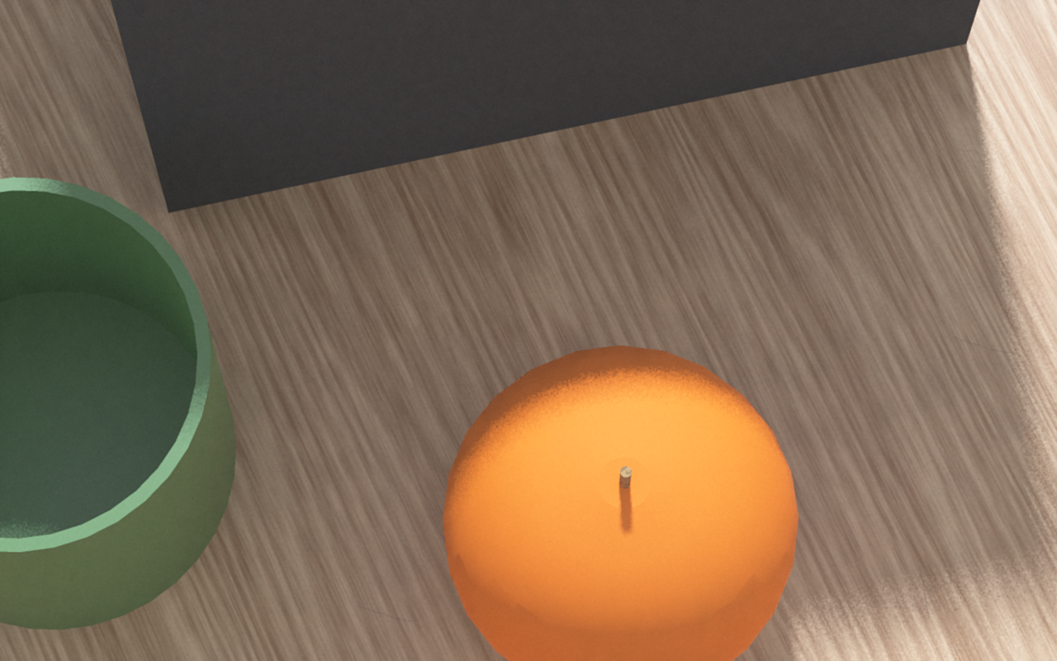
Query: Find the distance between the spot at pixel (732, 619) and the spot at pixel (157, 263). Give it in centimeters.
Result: 15.1 centimeters
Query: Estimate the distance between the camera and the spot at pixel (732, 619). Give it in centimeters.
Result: 86.5 centimeters
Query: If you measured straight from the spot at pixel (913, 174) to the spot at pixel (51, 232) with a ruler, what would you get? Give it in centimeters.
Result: 21.2 centimeters
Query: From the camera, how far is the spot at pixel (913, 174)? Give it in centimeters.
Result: 95.3 centimeters
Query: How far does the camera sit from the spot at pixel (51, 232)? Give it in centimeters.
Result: 89.4 centimeters
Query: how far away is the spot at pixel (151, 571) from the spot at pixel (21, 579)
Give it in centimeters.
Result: 4.0 centimeters
